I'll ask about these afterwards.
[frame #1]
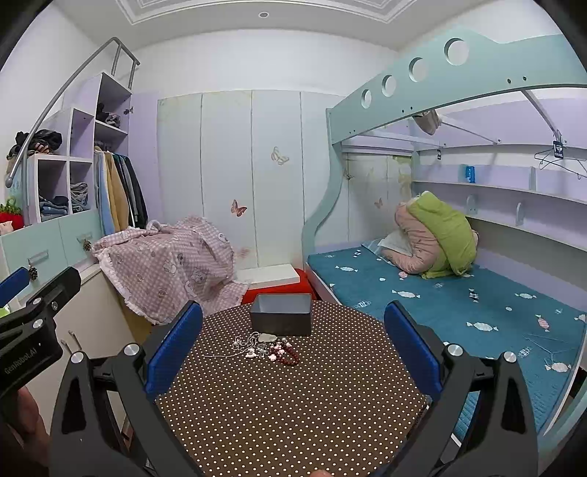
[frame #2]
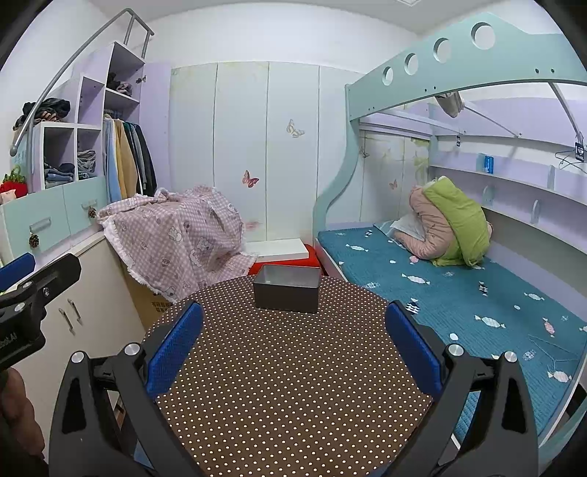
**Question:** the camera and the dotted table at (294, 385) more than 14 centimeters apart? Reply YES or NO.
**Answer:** YES

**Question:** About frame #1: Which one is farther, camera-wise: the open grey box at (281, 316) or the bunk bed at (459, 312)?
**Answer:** the bunk bed

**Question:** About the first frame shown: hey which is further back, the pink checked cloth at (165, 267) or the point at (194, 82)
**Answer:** I think the point at (194, 82).

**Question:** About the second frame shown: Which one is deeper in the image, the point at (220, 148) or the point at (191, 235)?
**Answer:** I'd go with the point at (220, 148).

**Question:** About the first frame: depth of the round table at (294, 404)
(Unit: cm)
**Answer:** Depth: 31.1 centimeters.

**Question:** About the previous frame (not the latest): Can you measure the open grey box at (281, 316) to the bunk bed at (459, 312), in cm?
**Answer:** 96.8 centimeters or so.

